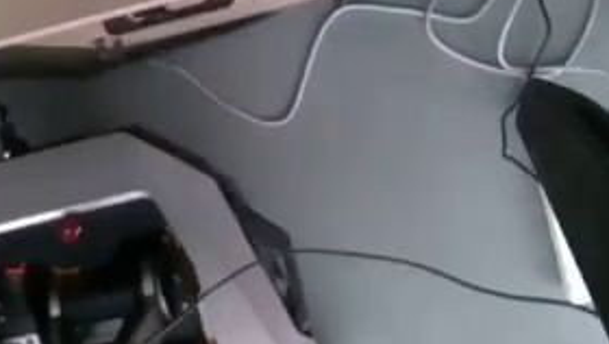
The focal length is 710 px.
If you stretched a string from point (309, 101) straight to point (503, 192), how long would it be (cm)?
34.8 cm
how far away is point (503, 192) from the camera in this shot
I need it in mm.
1238 mm
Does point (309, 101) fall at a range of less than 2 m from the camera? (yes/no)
yes
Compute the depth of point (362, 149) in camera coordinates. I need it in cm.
121.6 cm
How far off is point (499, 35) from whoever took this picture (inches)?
47.7 in
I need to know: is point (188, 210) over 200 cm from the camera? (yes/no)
no
